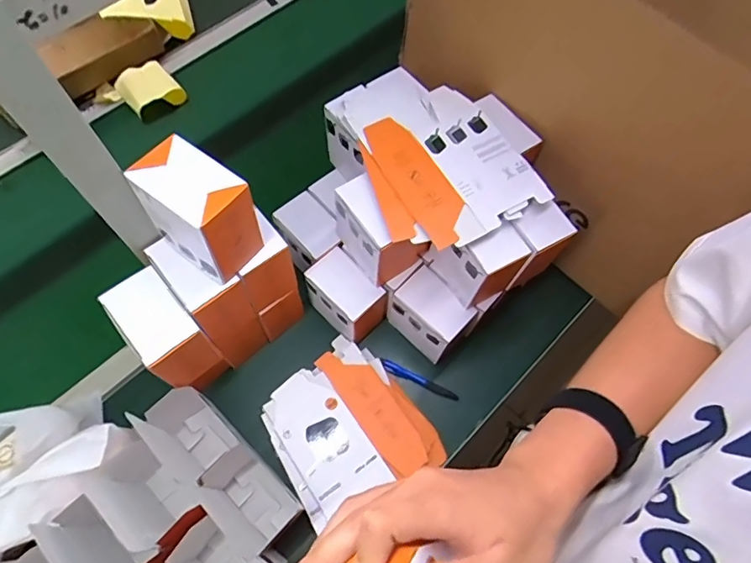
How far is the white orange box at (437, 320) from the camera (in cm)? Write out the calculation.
Opposite edges: (400, 285), (459, 338)
True size across the line of sight ≈ 11.1 cm
Apparent size = √((459 − 400)² + (338 − 285)²) = 79 px
Focal length ≈ 500 px
Depth = focal length × true size ÷ apparent size = 500 × 11.1 ÷ 79 = 70.3 cm
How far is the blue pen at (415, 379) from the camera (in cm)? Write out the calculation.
Opposite edges: (379, 360), (458, 400)
True size across the line of sight ≈ 12.7 cm
Apparent size = √((458 − 379)² + (400 − 360)²) = 89 px
Depth = focal length × true size ÷ apparent size = 500 × 12.7 ÷ 89 = 71.3 cm
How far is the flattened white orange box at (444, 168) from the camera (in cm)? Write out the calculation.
Opposite edges: (397, 68), (481, 237)
True size across the line of sight ≈ 23.1 cm
Apparent size = √((481 − 397)² + (237 − 68)²) = 189 px
Depth = focal length × true size ÷ apparent size = 500 × 23.1 ÷ 189 = 61.1 cm
